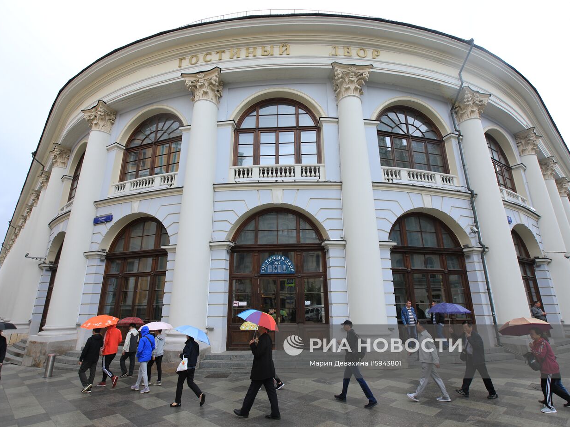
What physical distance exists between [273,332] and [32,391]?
7478 millimetres

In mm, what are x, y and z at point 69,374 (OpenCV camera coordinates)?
(-6879, 5134, 9567)

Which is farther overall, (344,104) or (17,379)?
(344,104)

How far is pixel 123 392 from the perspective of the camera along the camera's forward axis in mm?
7384

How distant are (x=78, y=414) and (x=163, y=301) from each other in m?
6.44

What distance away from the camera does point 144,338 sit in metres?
7.66

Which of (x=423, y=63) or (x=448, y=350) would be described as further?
(x=423, y=63)

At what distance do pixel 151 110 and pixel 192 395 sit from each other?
1343 centimetres

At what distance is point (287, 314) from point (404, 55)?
1298 cm

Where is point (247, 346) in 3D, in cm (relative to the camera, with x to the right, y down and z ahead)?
(-141, 495, 1137)

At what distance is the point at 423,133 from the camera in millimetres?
15343

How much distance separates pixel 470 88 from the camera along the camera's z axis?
15.3 metres

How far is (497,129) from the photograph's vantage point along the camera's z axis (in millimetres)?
17492

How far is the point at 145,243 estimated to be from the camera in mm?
13676

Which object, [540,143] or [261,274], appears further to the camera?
[540,143]

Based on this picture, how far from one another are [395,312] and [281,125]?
9.18 m

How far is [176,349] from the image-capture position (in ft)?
33.1

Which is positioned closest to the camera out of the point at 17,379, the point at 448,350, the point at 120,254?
the point at 17,379

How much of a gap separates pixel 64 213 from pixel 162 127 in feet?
23.9

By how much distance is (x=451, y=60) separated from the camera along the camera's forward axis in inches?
606

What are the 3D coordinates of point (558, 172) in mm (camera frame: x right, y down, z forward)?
(19817, -2998, 22956)

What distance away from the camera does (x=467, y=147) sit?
582 inches

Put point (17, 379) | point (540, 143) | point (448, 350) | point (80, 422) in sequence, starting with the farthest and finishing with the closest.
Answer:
point (540, 143)
point (448, 350)
point (17, 379)
point (80, 422)
